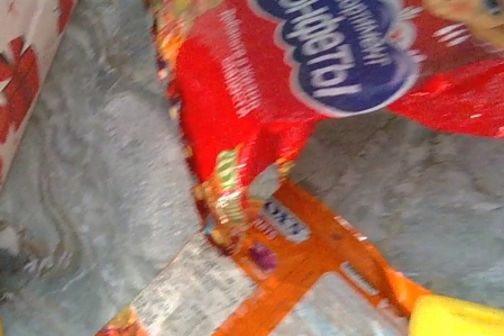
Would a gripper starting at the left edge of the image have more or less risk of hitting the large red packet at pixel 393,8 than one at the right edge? Less
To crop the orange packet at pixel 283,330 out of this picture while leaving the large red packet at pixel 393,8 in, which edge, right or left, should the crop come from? Left
